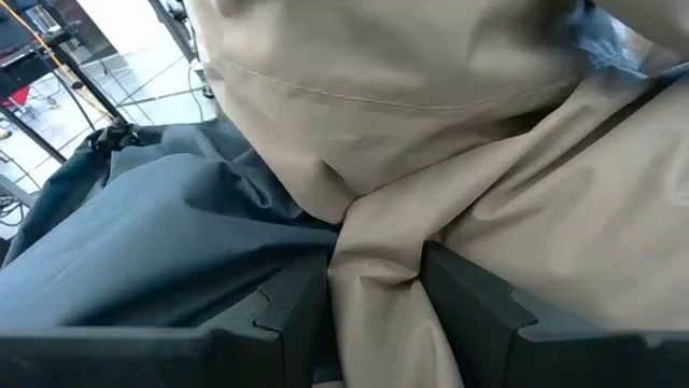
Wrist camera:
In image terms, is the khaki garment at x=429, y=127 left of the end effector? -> no
